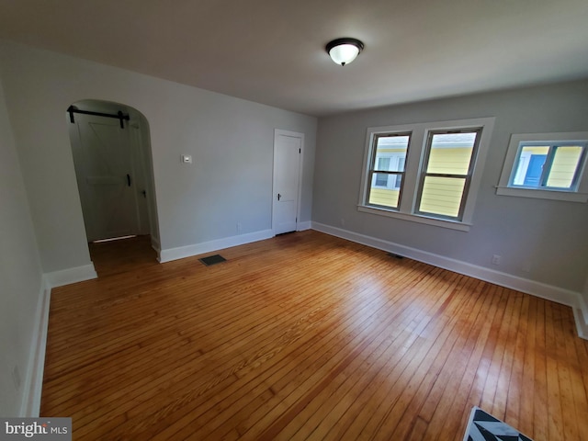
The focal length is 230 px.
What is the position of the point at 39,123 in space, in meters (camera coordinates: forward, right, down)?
(2.38, -2.68, -1.02)

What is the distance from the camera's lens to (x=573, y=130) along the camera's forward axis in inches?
101

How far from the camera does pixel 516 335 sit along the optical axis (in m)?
2.22

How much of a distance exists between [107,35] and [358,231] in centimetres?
447

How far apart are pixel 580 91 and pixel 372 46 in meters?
2.51

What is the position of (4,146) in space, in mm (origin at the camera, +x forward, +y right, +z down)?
(1927, -2463, -628)

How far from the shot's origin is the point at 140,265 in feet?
10.8

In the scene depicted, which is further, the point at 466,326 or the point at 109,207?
the point at 109,207

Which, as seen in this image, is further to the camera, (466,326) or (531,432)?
(466,326)

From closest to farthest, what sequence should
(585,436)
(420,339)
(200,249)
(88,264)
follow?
(585,436) → (420,339) → (88,264) → (200,249)

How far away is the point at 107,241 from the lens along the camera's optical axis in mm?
4219

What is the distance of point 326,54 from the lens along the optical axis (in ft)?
7.09

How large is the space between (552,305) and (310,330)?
10.0ft

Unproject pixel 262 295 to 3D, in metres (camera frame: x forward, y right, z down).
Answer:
(2.71, -0.38, 0.89)

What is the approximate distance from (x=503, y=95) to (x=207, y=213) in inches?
178

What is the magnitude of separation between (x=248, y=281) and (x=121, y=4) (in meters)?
2.79

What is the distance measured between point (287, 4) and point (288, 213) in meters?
3.85

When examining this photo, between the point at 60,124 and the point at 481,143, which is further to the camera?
the point at 481,143

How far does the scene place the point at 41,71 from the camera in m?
2.32

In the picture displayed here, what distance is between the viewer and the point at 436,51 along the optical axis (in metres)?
2.04

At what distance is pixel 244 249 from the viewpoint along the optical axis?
4156mm

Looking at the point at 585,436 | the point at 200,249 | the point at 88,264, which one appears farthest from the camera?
the point at 200,249

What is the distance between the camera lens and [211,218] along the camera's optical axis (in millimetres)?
3891
